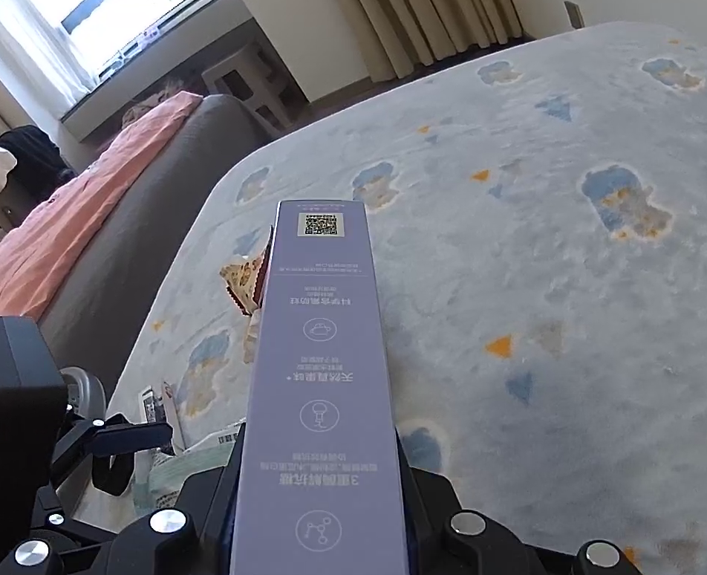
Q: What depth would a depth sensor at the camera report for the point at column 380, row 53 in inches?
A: 70.1
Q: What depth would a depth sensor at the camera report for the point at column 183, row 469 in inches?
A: 8.5
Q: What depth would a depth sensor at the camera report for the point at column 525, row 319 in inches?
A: 9.7
